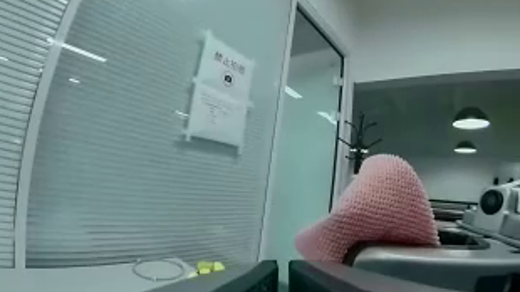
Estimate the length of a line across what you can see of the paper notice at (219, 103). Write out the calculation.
True size ≈ 43.5 cm
Opposite edges: (212, 140), (230, 47)
Size in pixels = √((230 − 212)² + (140 − 47)²) = 95 px
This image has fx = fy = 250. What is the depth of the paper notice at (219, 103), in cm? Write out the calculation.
Distance from the camera = focal length × true size ÷ size in pixels = 250 × 43.5 ÷ 95 = 114.5 cm
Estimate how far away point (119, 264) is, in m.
0.717
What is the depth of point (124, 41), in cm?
75.6
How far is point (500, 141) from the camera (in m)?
2.923
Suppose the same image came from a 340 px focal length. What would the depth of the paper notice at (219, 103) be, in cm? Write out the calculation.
Distance from the camera = focal length × true size ÷ size in pixels = 340 × 43.5 ÷ 95 = 155.7 cm
